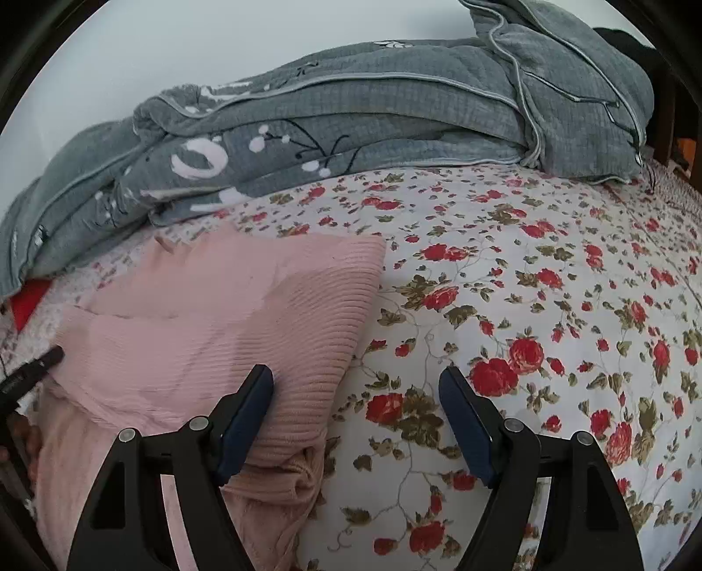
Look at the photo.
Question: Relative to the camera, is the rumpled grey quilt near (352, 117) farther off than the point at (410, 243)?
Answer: Yes

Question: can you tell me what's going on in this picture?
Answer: a gripper with two dark fingers is over a bed with a floral sheet, next to a pink ribbed garment, with a bunched-up grey cover behind.

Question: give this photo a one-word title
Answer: bedding

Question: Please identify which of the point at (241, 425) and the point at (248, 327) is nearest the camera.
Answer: The point at (241, 425)

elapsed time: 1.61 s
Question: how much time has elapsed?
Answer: 1.61 s

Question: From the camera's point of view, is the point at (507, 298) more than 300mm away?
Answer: No

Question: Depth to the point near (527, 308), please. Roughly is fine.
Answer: 136mm

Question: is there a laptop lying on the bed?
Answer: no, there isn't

